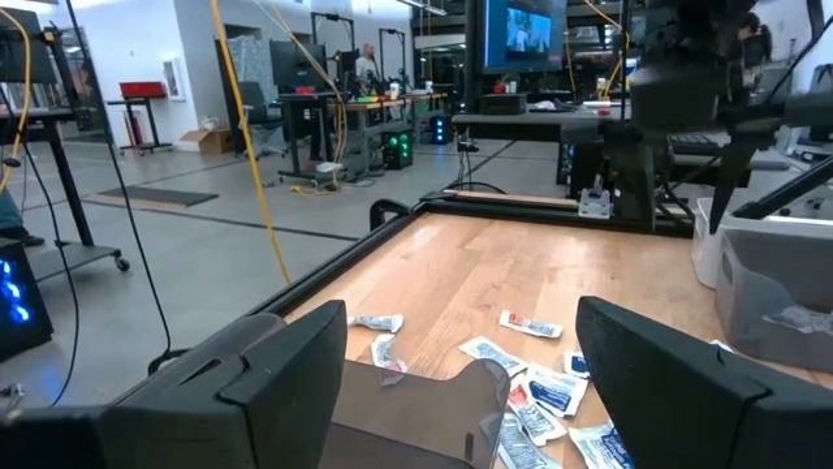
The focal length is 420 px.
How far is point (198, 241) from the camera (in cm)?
306.4
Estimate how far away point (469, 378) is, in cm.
35.7
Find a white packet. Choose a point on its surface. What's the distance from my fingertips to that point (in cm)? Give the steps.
Where the fingertips would meet: pixel (459, 312), depth ~ 11.0 cm
White packet: pixel (482, 349), depth ~ 39.6 cm
Forward = object depth - fingertip depth = 39.6 - 11.0 = 28.6 cm
Right of the fingertips ~ 4.8 cm
Down from the fingertips ~ 8.5 cm
Straight-line distance = sqrt(forward**2 + right**2 + down**2) = sqrt(28.6**2 + 4.8**2 + 8.5**2) = 30.2 cm
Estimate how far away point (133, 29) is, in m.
5.061
